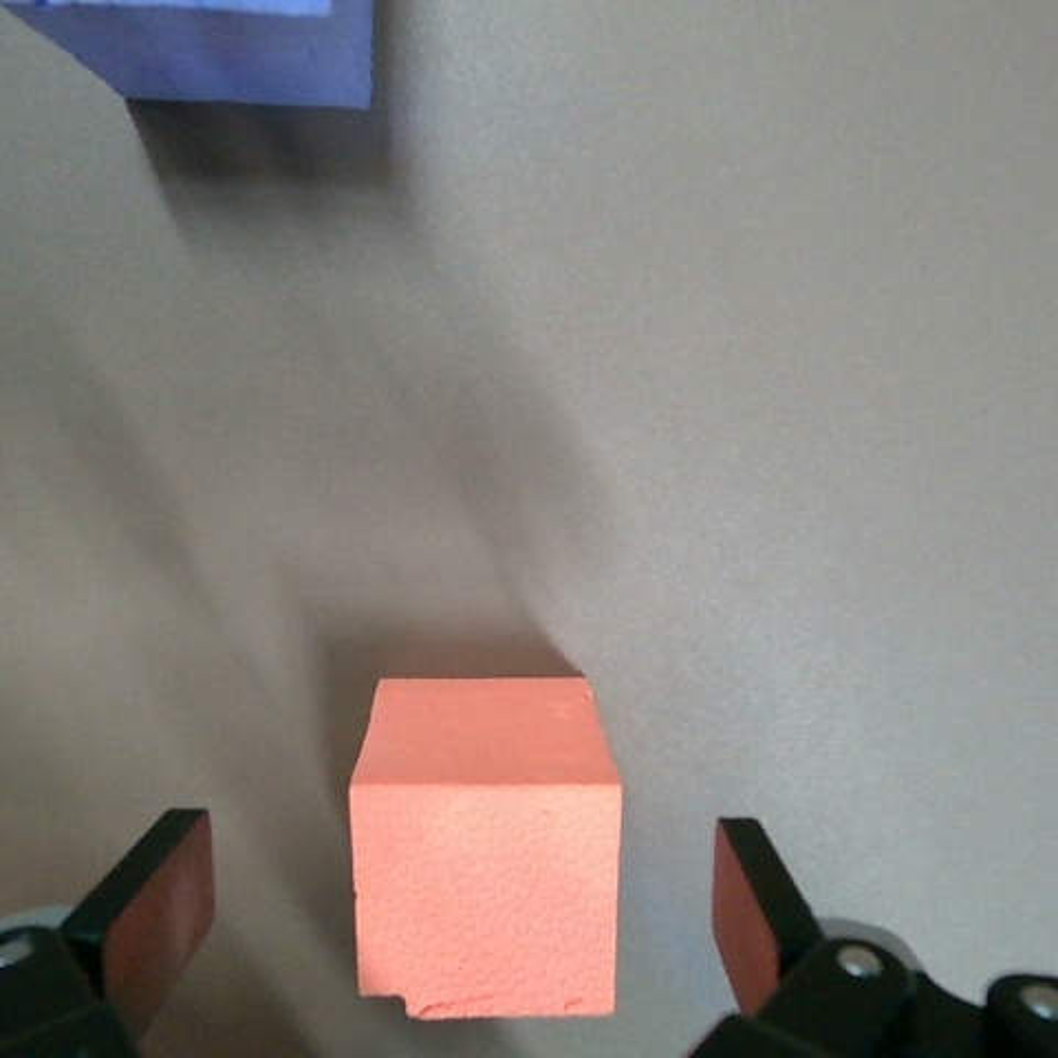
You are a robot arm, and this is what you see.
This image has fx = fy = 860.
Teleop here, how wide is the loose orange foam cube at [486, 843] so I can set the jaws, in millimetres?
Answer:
Roughly 59 millimetres.
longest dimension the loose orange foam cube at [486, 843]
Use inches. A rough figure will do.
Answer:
Roughly 3 inches.
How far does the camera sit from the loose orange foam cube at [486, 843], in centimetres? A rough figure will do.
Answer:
Roughly 19 centimetres.
